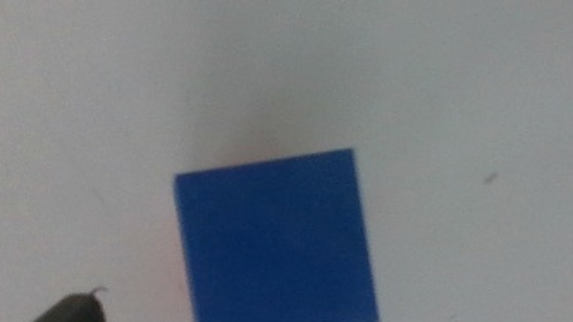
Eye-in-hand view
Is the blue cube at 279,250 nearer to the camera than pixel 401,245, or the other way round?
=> the blue cube at 279,250
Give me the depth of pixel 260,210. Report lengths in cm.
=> 21.3 centimeters
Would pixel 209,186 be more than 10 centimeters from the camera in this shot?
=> yes
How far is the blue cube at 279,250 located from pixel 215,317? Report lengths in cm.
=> 2.5 centimeters
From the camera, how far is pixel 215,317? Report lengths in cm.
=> 21.1 centimeters
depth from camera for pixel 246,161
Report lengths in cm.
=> 35.2 centimeters
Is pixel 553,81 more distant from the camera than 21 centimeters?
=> yes
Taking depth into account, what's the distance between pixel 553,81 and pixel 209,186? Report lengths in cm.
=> 22.3 centimeters
